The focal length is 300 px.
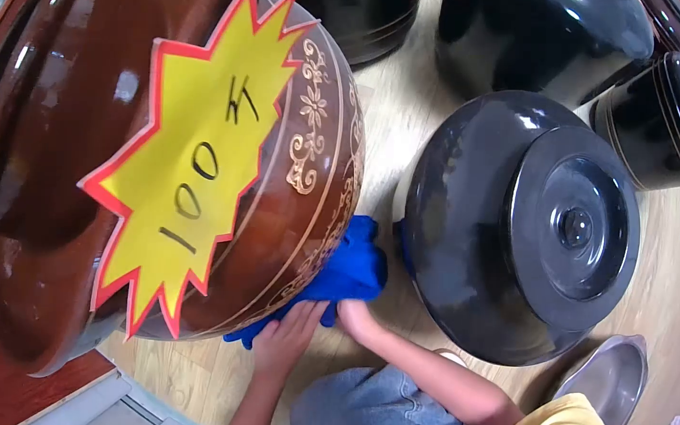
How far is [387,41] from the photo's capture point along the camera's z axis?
506mm

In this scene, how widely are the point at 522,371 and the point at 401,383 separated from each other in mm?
399

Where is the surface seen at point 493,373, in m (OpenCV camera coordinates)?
(0.337, 0.339, 0.502)

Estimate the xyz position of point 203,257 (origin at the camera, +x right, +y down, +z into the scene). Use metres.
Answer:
(-0.067, 0.021, 0.132)

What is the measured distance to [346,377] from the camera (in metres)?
0.300

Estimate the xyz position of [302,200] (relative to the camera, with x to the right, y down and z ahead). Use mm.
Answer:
(-27, -9, 208)

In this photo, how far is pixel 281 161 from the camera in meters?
0.186

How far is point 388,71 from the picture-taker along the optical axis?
560 mm

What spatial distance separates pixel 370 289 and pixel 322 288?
0.201 feet

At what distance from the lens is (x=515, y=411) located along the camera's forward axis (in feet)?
0.799

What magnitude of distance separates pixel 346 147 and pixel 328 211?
0.179 ft

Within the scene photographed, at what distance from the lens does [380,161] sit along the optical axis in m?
0.555

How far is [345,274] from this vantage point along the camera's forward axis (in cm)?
33.2

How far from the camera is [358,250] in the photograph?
35.0 centimetres

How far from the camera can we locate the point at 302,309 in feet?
1.068
